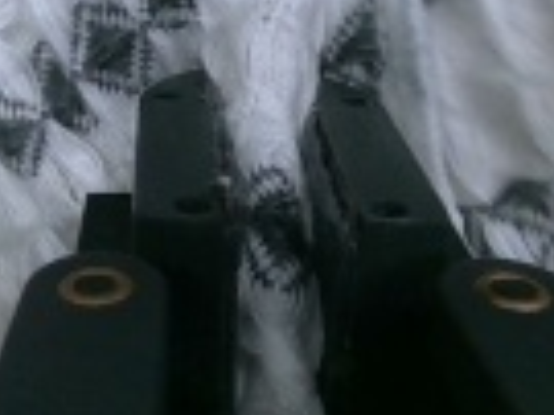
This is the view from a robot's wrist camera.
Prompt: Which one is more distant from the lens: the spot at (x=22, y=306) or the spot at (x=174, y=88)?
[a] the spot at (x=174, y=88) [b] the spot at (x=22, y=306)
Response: a

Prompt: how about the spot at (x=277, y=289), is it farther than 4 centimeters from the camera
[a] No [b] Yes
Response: b

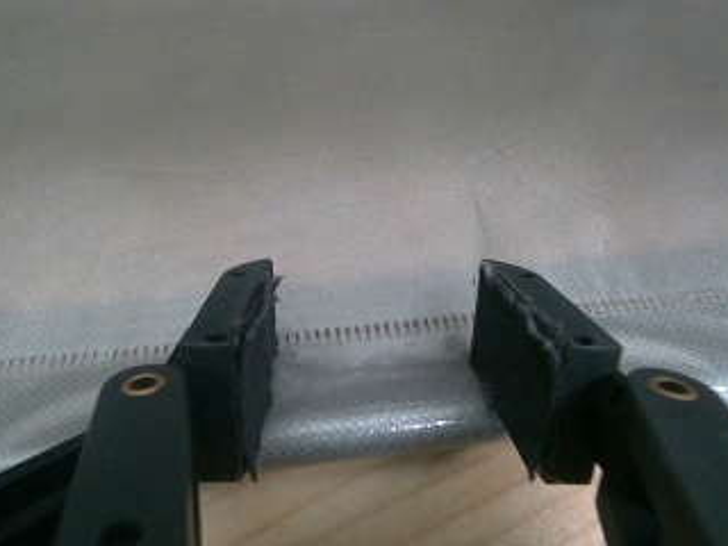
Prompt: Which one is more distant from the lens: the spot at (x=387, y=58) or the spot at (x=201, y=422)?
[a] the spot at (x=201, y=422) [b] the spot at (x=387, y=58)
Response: b

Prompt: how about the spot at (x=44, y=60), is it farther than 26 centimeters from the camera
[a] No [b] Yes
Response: a

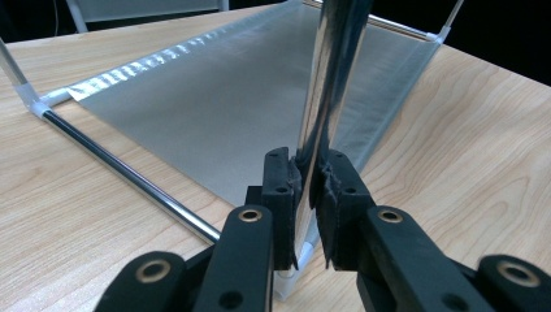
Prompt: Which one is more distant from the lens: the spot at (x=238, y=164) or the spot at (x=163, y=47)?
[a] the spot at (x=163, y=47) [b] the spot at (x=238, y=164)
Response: a

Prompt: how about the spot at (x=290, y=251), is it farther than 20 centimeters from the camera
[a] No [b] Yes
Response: a

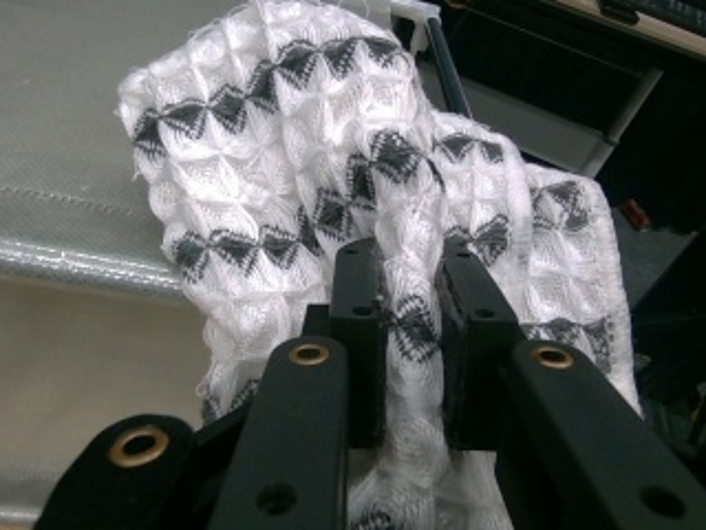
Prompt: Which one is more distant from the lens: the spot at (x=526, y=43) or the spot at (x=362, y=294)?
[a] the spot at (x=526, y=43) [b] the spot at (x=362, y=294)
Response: a

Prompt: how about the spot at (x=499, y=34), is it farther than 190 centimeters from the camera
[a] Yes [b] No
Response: b

